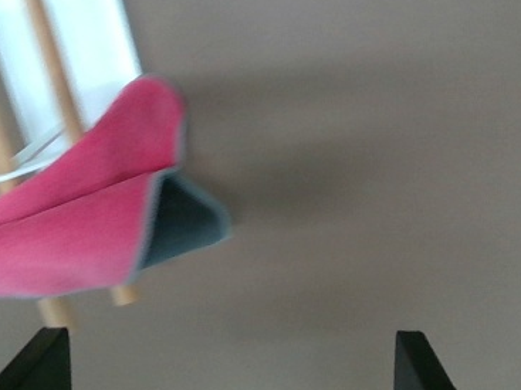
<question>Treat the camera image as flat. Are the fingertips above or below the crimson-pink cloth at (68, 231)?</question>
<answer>Below.</answer>
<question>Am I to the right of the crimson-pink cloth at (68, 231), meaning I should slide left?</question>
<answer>Yep</answer>
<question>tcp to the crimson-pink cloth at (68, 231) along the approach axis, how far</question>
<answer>Roughly 6.5 inches.</answer>
